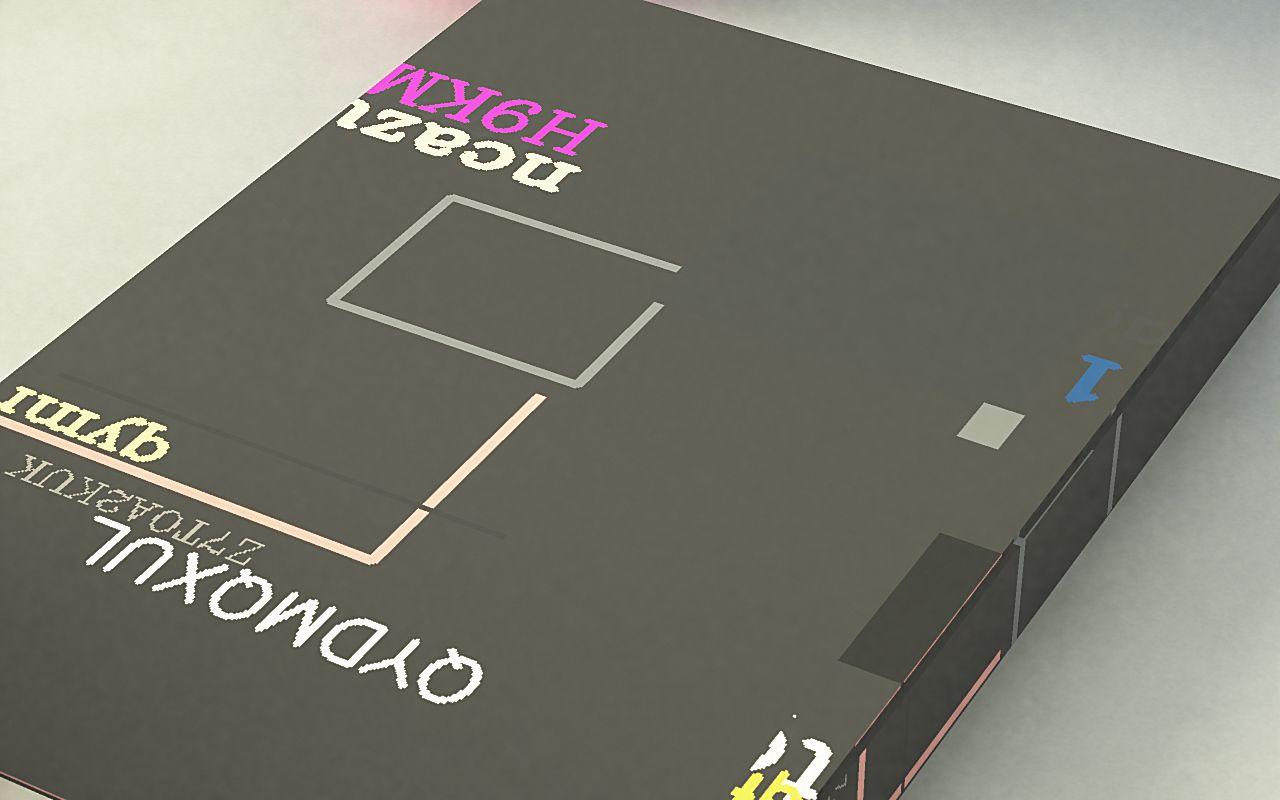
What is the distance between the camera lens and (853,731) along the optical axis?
0.397m

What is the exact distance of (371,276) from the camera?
47.9 cm

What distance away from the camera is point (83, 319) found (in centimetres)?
47.0

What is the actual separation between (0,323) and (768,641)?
0.155m

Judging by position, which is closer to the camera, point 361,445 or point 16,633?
point 16,633

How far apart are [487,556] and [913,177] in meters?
0.114

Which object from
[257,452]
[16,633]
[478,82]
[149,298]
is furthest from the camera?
[478,82]

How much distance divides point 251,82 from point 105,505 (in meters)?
0.147

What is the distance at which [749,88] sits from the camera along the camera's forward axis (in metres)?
0.524

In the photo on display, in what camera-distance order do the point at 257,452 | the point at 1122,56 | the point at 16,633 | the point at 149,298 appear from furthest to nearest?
the point at 1122,56 → the point at 149,298 → the point at 257,452 → the point at 16,633

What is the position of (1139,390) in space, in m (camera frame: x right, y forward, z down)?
(0.072, 0.457, -0.001)

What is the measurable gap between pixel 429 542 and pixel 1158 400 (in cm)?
11.4

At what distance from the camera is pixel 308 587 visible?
1.377 feet

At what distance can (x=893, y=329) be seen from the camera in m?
0.468

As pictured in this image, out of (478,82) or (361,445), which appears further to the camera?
(478,82)

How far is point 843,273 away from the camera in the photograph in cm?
48.0

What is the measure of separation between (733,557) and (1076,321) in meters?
0.076

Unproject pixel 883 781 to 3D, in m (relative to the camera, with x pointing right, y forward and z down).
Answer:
(0.031, 0.406, 0.049)

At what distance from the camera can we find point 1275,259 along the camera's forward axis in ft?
1.653

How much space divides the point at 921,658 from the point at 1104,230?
0.349 ft

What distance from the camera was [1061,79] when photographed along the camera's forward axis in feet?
1.847

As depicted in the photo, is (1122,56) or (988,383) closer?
(988,383)

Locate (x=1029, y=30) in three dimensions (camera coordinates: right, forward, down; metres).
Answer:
(0.071, 0.577, -0.067)
